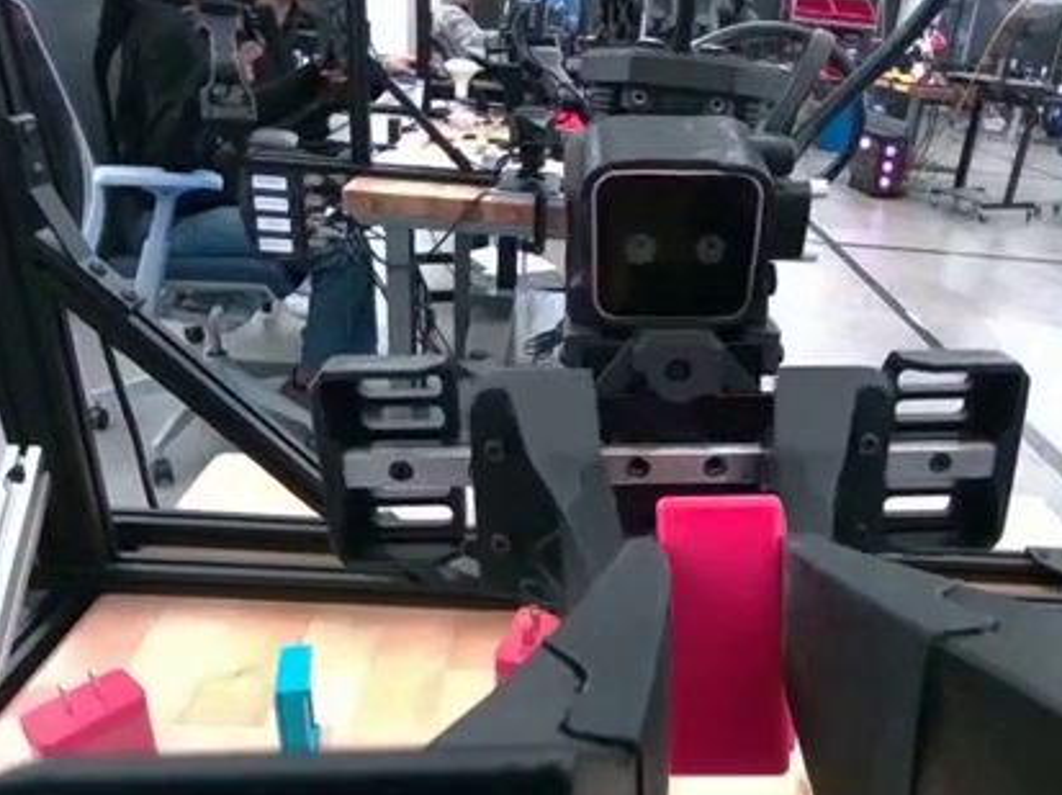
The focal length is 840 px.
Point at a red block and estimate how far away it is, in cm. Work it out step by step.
Location: (721, 533)
Edges: (720, 498), (727, 773)
Apparent size = √((727 - 720)² + (773 - 498)²) = 275 px
True size ≈ 3.3 cm
Distance = focal length × true size / apparent size = 840 × 3.3 / 275 = 10.1 cm
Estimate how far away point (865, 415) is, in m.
0.20
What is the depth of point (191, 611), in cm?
54.3
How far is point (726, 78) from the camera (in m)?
0.26
